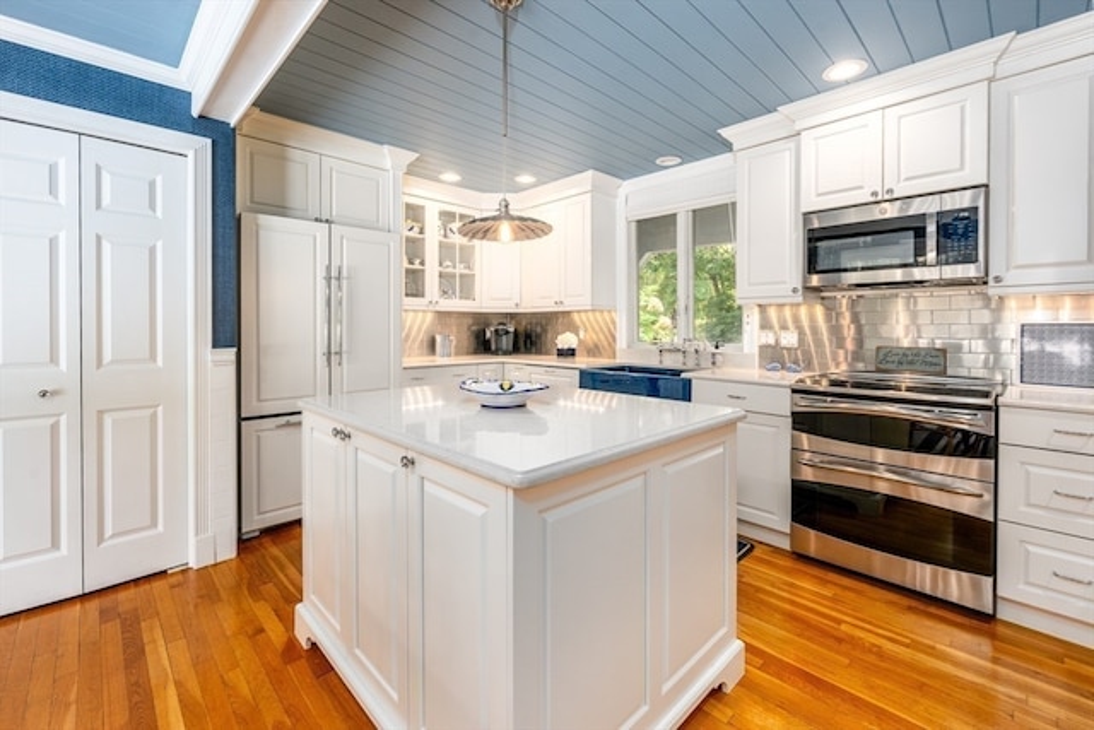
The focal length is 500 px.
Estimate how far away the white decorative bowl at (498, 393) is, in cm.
186.4
